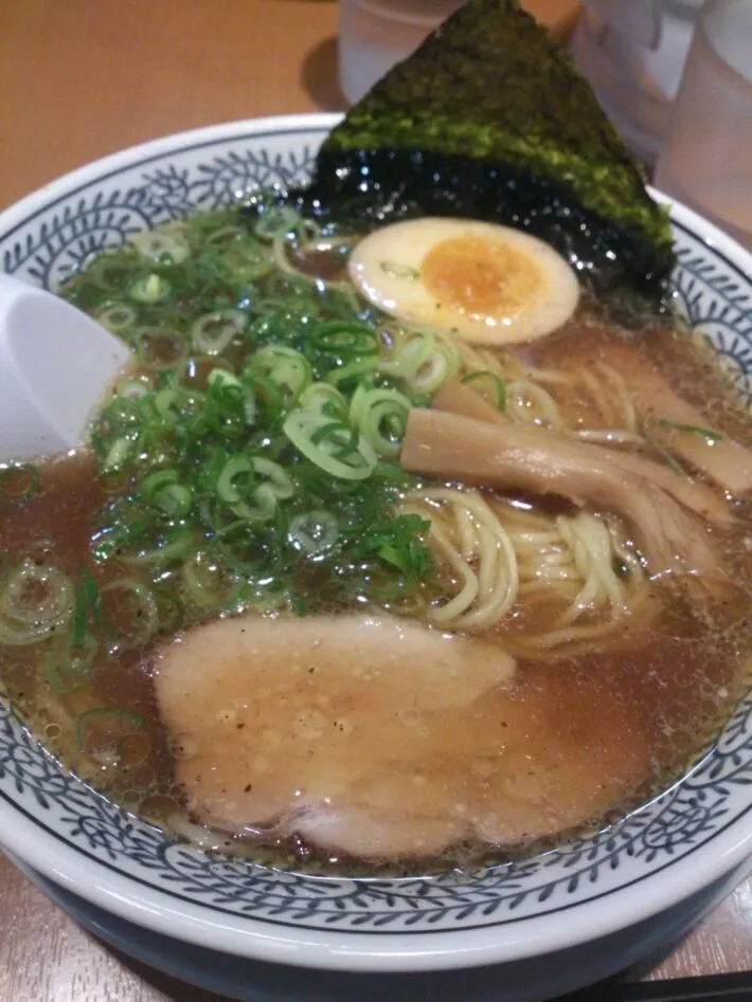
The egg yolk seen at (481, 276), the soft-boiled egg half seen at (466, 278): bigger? the soft-boiled egg half
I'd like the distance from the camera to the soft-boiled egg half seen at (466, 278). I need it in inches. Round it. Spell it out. thirteen inches
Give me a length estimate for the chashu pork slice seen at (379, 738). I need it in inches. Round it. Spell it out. three inches
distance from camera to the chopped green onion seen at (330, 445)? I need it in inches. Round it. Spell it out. eleven inches
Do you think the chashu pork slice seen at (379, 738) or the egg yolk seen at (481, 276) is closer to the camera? the chashu pork slice
